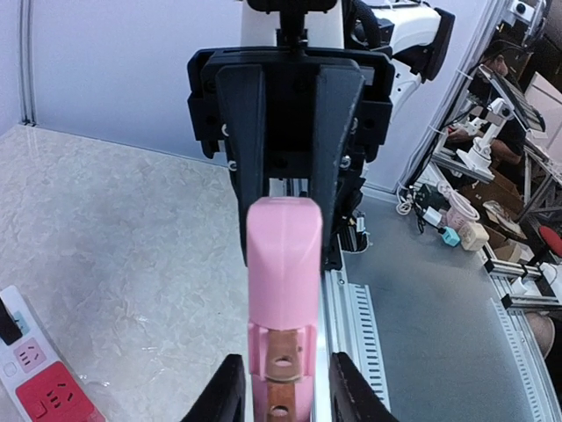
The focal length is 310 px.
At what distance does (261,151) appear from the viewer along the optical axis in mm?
105

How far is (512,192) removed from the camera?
2.92m

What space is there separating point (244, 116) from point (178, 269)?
1.221ft

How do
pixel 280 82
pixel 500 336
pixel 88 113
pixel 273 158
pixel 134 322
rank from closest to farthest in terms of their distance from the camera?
pixel 280 82 → pixel 273 158 → pixel 134 322 → pixel 500 336 → pixel 88 113

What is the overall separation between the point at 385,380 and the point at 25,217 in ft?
2.04

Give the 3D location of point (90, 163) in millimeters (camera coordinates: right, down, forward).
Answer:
(-386, -96, 542)

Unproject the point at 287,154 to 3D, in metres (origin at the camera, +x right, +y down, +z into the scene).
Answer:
(0.003, -0.029, 0.153)

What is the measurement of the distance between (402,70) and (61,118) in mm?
802

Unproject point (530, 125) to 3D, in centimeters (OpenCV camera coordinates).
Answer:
(51.9, -18.0, 48.4)

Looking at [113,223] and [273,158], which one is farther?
[113,223]

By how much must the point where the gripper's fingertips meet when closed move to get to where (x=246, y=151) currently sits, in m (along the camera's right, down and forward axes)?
(-0.013, -0.071, 0.010)

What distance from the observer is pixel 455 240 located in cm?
66.7

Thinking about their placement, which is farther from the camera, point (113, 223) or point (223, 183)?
point (223, 183)

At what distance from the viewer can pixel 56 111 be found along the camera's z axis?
2.084 feet

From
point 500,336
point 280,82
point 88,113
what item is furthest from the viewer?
point 88,113

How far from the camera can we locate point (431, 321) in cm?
48.6

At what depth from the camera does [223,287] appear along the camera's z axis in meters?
0.43

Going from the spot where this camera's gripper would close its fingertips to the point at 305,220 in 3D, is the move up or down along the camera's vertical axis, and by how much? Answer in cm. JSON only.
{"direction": "up", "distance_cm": 4.9}

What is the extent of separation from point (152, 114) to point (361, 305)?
1.963ft

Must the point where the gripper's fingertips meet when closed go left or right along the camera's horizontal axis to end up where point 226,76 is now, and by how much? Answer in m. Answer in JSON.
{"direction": "left", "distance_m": 0.024}

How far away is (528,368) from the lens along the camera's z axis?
444 mm

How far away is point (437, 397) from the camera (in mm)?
371

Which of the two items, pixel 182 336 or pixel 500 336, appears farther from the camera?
pixel 500 336

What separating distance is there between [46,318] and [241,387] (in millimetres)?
370

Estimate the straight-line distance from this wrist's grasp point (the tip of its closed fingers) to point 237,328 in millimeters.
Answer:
320

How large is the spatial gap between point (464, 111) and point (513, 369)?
0.58 m

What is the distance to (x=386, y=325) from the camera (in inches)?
18.02
